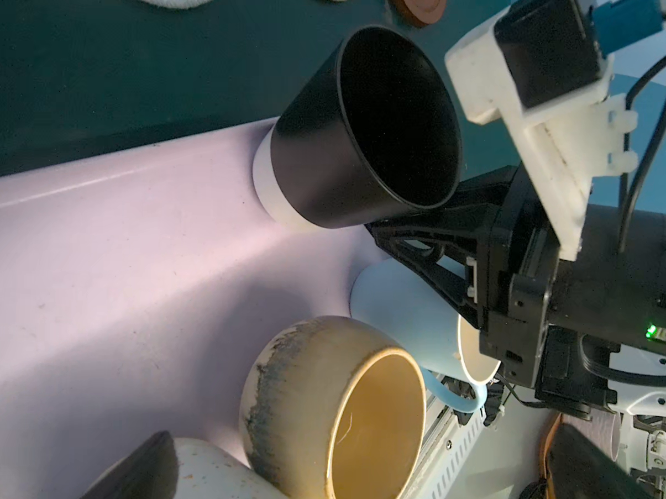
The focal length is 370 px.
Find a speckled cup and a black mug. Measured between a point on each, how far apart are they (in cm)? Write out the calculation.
Speckled cup: at (334, 389), depth ≈ 18.0 cm
Black mug: at (353, 152), depth ≈ 16.5 cm
Difference in the image plane ≈ 10.4 cm
Depth difference = 18.0 - 16.5 = 1.5 cm
Straight-line distance = sqrt(difference in the image plane^2 + depth difference^2) = sqrt(10.4^2 + 1.5^2) = 10.5 cm
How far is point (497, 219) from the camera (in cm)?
17.2
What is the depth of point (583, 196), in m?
0.154
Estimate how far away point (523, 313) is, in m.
0.160
